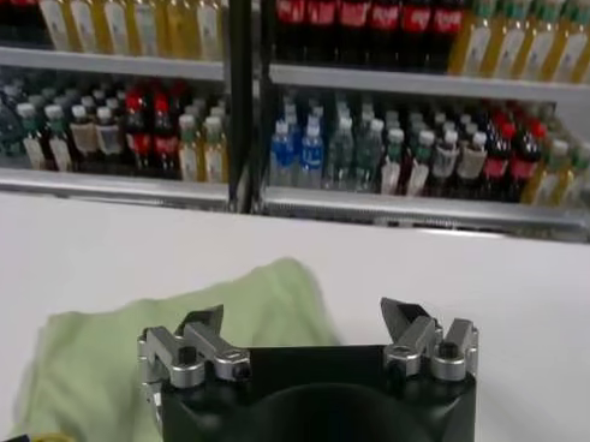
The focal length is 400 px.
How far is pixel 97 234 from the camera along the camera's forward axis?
312 mm

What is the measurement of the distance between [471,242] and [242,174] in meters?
0.792

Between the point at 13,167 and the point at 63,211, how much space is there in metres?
0.976

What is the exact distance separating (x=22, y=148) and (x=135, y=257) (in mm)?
1050

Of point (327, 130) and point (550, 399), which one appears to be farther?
point (327, 130)

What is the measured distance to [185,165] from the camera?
1.092 meters

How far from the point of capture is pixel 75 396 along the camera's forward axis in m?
0.206

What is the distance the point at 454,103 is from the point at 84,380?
1204 mm

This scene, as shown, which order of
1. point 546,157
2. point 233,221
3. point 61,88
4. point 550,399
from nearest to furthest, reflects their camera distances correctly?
1. point 550,399
2. point 233,221
3. point 546,157
4. point 61,88

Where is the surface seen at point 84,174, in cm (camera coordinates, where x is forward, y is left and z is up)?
(107.4, 56.9, 12.5)

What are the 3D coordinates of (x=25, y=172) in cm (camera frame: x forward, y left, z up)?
(105.8, 71.9, 13.0)

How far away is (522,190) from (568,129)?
23.0 cm

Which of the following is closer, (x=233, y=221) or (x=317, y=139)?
(x=233, y=221)

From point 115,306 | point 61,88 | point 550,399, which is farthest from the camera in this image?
point 61,88

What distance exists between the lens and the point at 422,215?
1.052 metres

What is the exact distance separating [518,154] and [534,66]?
0.215 m

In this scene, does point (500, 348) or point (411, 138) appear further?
point (411, 138)

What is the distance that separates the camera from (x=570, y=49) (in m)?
0.901

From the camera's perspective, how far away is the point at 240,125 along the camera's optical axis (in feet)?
3.093

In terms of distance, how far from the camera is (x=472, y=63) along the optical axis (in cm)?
93.1

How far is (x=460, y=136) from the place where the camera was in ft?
3.464

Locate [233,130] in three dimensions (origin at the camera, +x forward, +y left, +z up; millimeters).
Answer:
(935, 144, 212)

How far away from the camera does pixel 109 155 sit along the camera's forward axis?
1.095m
